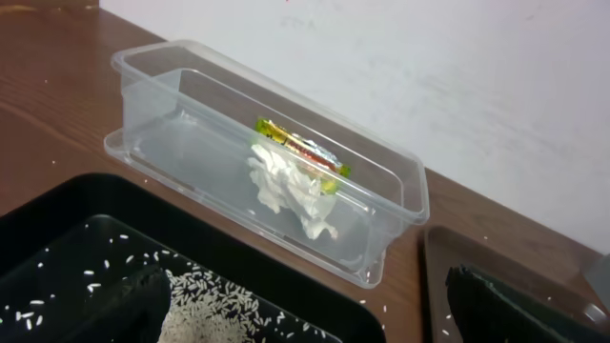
### How far the fingers are from the black tray @ (98,208)?
I'd put it at 24.1 cm.

